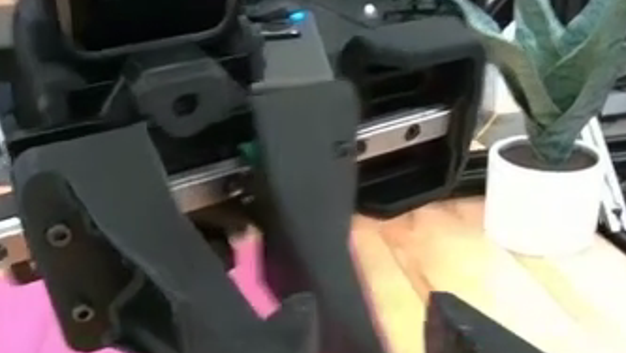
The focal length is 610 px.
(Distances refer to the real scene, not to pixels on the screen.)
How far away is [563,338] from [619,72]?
0.641ft

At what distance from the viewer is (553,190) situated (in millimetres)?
484

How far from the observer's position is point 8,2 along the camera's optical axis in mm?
997

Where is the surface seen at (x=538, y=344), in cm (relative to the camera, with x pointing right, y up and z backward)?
(15.2, -11.3, -40.0)

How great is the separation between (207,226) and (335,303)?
0.198ft

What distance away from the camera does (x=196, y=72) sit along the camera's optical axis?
0.497ft

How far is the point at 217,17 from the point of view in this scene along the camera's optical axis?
165 millimetres

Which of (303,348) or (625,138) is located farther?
(625,138)

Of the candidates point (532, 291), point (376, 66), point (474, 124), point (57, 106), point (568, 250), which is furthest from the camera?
point (568, 250)

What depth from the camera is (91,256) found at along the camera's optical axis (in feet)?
0.462

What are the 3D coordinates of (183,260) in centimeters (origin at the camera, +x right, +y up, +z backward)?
(-2.7, -1.8, -12.8)

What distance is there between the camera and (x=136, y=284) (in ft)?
0.484

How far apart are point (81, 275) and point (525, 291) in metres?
0.389

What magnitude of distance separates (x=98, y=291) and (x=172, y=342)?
22mm

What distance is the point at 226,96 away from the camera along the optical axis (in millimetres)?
158

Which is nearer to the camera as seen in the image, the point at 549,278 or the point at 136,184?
the point at 136,184

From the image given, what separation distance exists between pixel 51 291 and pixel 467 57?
133mm

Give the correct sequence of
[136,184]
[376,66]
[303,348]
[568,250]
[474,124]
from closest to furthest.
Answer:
[303,348], [136,184], [376,66], [474,124], [568,250]

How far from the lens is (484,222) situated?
549 mm

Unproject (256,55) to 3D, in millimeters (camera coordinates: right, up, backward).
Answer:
(-16, 34, -173)

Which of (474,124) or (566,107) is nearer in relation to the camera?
(474,124)

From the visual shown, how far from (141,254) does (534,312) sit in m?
0.372

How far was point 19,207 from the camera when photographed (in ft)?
0.423
